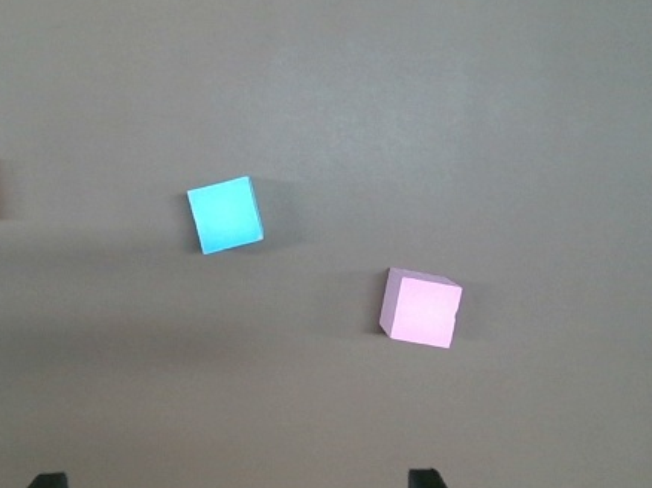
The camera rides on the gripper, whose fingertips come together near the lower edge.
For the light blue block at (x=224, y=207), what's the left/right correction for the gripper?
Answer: Something like 3.6 cm to the left.
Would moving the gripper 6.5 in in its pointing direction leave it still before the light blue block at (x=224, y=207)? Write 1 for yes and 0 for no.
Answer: 1
